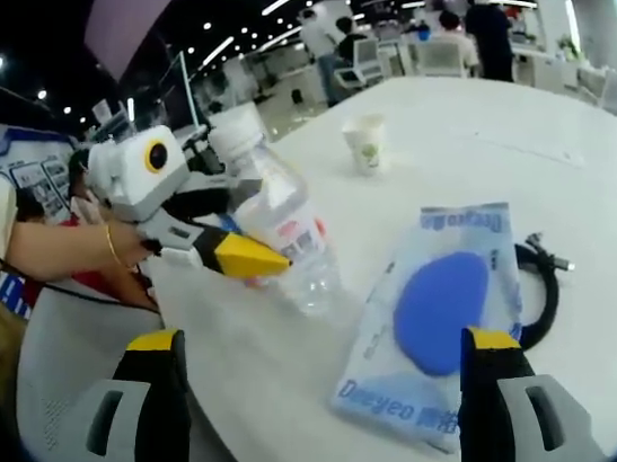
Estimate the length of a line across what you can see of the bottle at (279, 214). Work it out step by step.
True size ~ 4.7 cm
Edge pixels: (242, 231), (309, 201)
Size in the image = sqrt((309 - 242)**2 + (231 - 201)**2) = 73 px
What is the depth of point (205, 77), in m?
3.922
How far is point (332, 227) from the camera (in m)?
0.310
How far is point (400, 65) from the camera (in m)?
2.807
